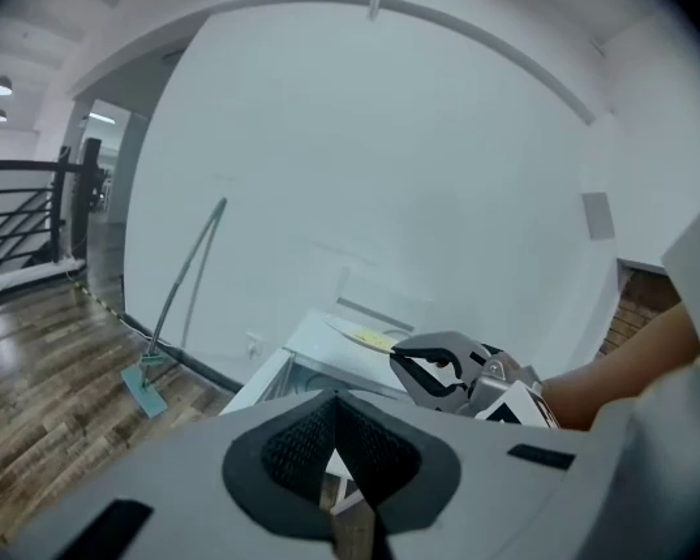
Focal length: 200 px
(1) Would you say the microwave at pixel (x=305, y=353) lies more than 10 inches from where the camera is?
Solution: Yes
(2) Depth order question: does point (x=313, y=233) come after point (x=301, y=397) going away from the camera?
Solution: Yes
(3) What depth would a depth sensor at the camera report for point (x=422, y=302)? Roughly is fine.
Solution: 27 inches
